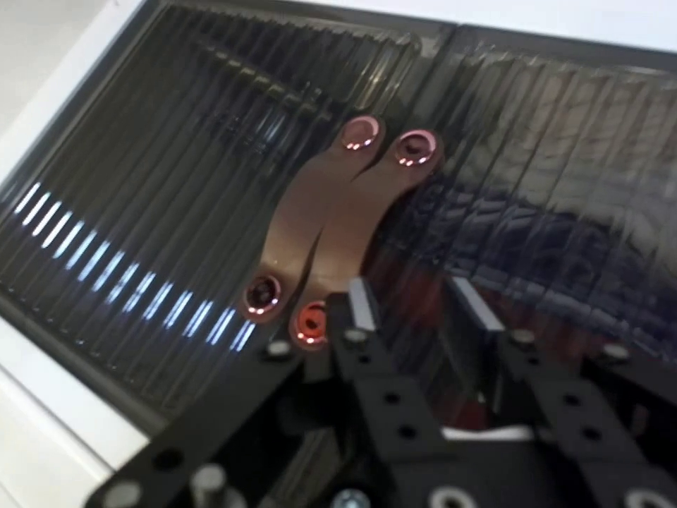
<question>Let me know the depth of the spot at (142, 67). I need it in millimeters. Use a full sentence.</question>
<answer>The range from the camera to the spot at (142, 67) is 306 mm.</answer>
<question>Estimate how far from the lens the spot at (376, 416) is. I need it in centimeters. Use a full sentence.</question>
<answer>The distance from the camera to the spot at (376, 416) is 9.3 cm.</answer>
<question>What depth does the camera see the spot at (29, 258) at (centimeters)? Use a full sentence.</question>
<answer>The spot at (29, 258) has a depth from the camera of 25.6 cm.</answer>
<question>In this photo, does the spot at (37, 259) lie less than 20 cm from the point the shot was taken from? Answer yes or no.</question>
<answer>No.</answer>
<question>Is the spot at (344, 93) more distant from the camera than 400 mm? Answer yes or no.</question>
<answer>No.</answer>
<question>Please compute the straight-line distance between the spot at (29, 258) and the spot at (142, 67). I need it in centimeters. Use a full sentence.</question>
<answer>A straight line from the spot at (29, 258) to the spot at (142, 67) would be 13.1 cm long.</answer>
